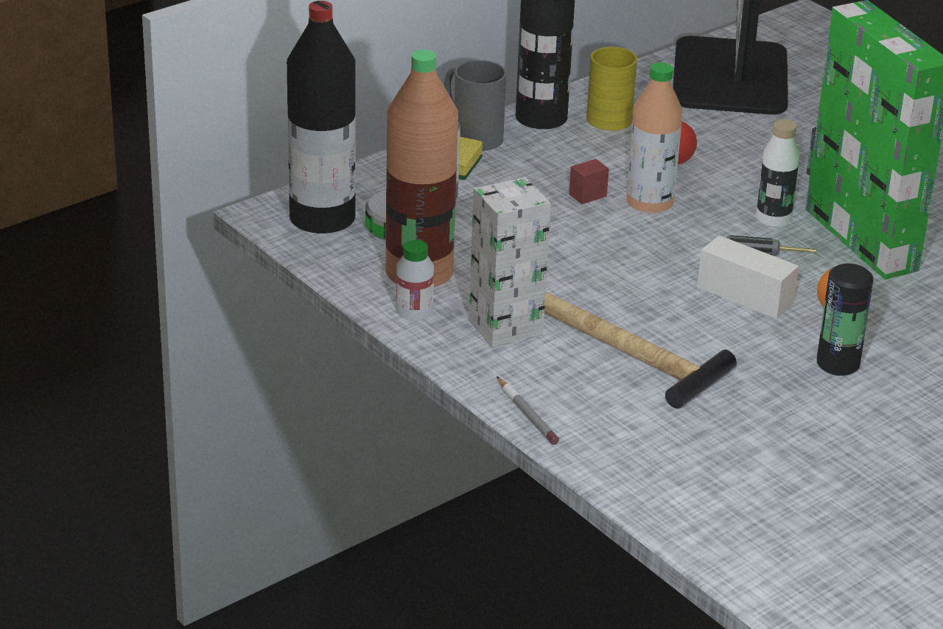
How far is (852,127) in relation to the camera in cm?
287.4

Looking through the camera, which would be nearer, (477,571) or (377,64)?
(377,64)

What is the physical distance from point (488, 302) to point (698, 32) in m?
1.089

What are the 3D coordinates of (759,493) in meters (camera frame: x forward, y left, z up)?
(2.509, -0.325, -0.202)

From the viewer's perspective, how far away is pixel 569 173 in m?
3.089

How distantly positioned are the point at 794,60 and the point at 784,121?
484mm

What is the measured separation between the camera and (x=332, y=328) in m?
3.410

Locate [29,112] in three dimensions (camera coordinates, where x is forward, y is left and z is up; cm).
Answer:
(437.1, 87.1, 39.8)

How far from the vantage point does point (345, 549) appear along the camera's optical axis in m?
3.676

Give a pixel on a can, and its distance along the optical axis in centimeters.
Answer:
[844,319], 265.3 centimeters

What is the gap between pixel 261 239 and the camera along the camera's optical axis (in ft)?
9.583

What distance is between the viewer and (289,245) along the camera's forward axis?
9.551ft

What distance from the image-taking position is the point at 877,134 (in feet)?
9.274

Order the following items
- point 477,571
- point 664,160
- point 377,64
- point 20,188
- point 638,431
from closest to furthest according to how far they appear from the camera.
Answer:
point 638,431 < point 664,160 < point 377,64 < point 477,571 < point 20,188

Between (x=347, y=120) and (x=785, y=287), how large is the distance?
60.0 cm

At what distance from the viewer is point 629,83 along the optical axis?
10.370 feet

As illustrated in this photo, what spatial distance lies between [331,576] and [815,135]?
3.818ft

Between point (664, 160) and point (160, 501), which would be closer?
point (664, 160)

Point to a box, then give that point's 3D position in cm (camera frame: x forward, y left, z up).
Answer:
(877, 138), at (282.9, -51.7, 22.4)
